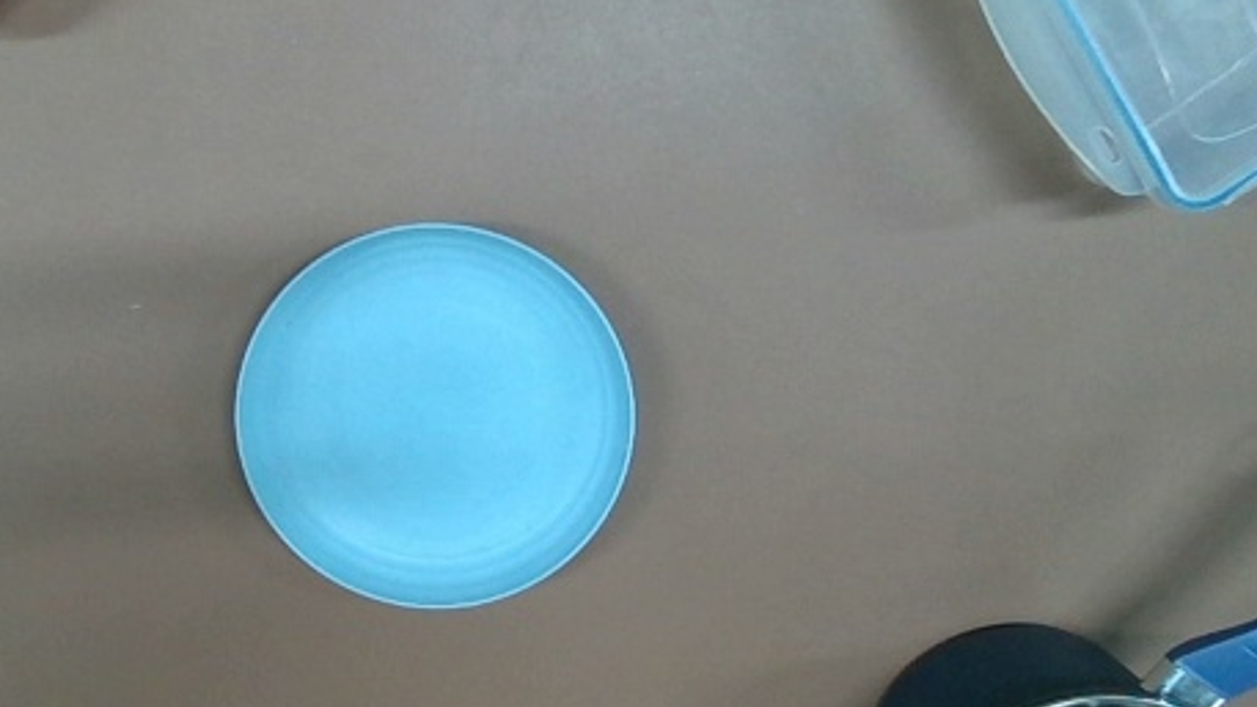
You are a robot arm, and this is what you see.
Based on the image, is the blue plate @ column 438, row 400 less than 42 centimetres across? yes
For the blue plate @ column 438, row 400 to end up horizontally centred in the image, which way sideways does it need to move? right
